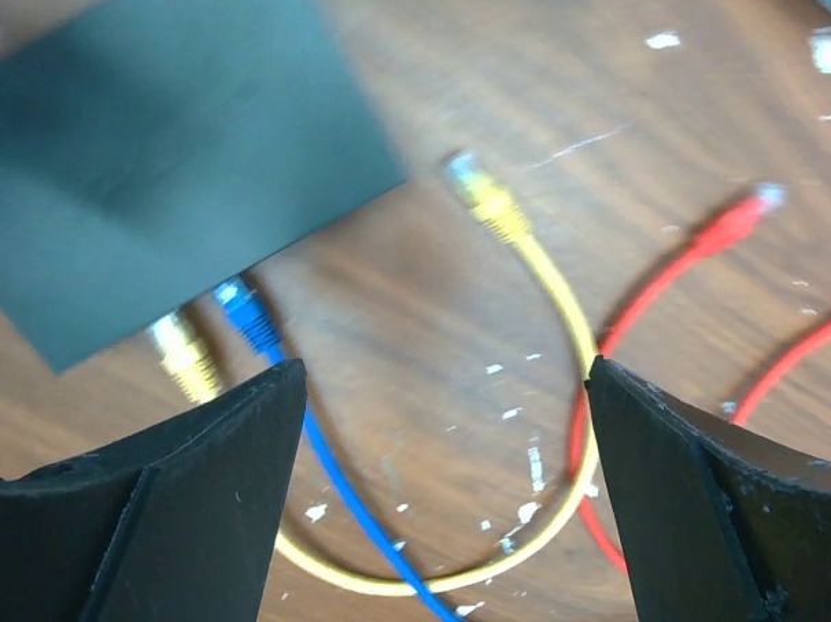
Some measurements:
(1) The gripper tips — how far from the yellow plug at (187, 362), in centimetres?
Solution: 12.6
